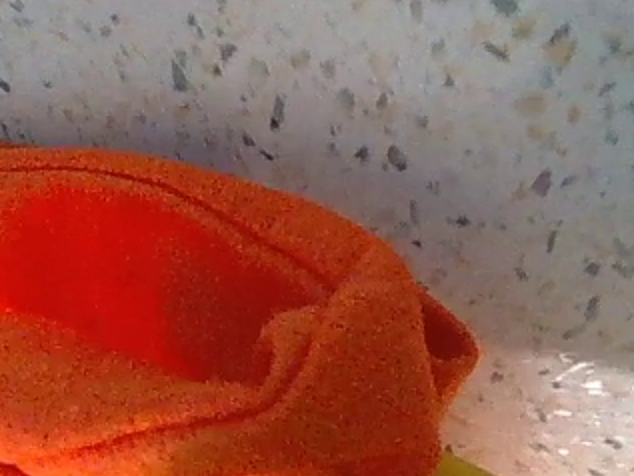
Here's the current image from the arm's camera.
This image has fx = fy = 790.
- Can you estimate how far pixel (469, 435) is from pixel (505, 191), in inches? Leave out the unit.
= 1.5
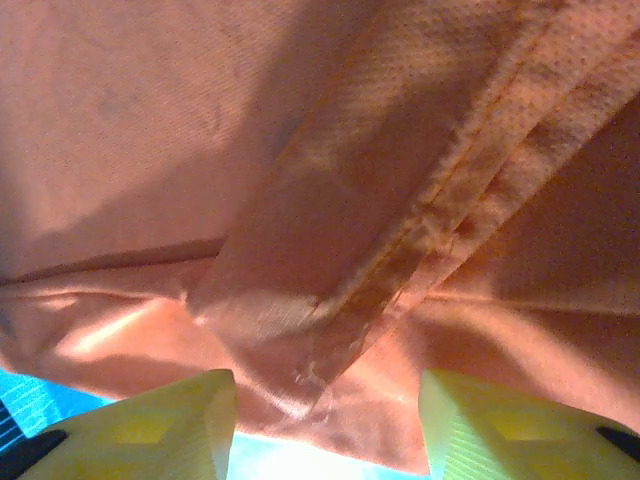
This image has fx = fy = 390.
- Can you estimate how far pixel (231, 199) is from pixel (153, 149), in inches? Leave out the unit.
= 1.5
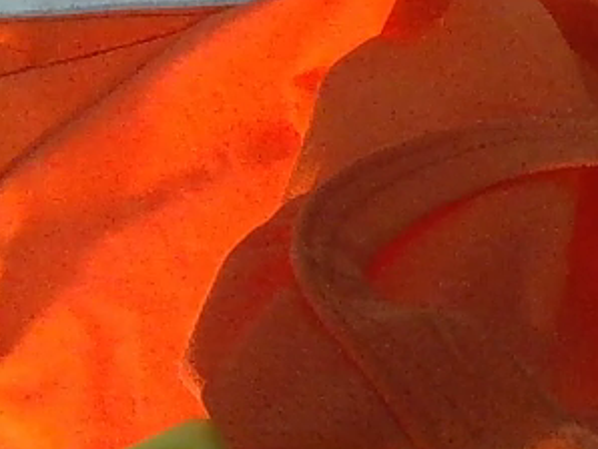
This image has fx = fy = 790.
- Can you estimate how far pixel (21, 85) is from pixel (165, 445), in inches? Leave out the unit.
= 13.9
